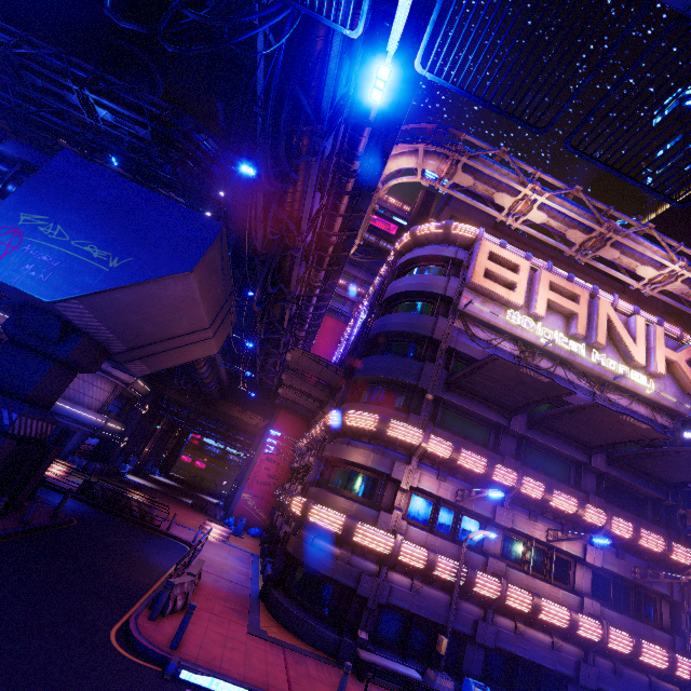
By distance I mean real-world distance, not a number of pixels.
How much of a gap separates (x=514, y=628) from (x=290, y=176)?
66.4ft

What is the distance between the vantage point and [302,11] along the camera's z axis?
6539 millimetres

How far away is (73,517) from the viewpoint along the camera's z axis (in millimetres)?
17516

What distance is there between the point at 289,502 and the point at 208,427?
2872 cm

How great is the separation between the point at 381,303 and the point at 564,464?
46.4ft

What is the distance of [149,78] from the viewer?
46.5 m

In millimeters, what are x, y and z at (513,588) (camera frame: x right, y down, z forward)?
(7164, 10389, 14742)

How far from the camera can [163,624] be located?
412 inches

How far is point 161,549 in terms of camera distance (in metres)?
18.4

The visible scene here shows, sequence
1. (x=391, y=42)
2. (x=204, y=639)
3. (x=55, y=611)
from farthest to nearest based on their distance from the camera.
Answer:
(x=204, y=639), (x=55, y=611), (x=391, y=42)

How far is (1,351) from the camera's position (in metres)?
14.2

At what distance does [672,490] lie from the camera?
18.8 m

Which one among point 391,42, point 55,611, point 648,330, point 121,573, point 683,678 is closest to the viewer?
point 391,42

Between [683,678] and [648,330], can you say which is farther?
[648,330]

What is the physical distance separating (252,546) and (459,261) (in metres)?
26.9

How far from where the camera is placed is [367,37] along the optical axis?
1111 cm

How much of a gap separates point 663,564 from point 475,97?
2347 cm

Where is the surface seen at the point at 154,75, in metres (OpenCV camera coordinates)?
(-25.65, -36.40, 46.50)

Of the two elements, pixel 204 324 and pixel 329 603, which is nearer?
pixel 329 603

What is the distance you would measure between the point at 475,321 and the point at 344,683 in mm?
16550

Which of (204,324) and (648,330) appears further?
(648,330)

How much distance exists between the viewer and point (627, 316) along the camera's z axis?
901 inches

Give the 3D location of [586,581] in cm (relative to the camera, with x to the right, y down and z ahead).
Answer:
(1174, 1148, 1681)
